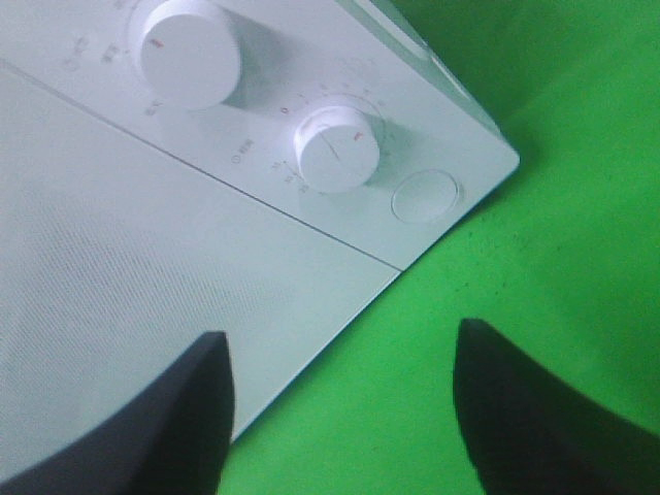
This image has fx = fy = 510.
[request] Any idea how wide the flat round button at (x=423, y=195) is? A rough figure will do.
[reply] 3 cm
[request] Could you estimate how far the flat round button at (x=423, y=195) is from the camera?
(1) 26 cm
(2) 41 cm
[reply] (1) 26 cm
